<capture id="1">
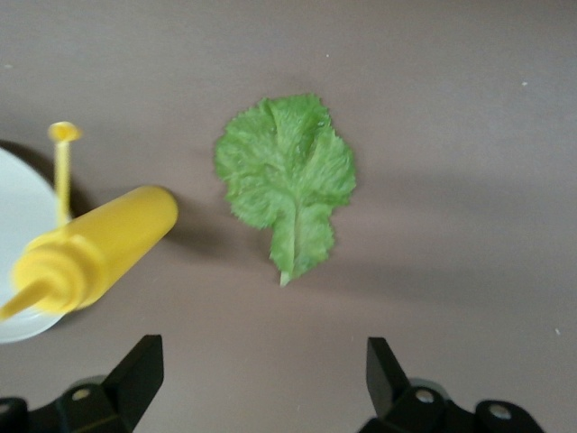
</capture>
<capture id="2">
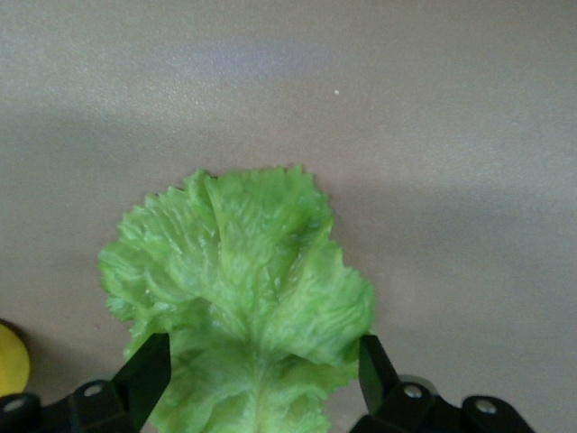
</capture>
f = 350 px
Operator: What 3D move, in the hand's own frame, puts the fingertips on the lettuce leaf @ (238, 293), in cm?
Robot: Left 1.1 centimeters, up 3.1 centimeters, back 1.8 centimeters
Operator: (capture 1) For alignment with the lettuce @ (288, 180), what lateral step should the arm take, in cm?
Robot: Right 1.1 centimeters
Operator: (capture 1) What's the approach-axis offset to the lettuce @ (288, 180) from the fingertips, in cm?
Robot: 14.6 centimeters
